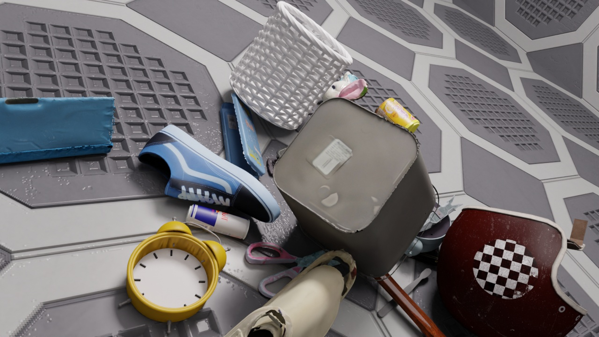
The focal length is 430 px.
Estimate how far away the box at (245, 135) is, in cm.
82.4
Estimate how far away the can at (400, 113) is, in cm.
111.6
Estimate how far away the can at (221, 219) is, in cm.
66.3
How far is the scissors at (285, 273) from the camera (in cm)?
67.6
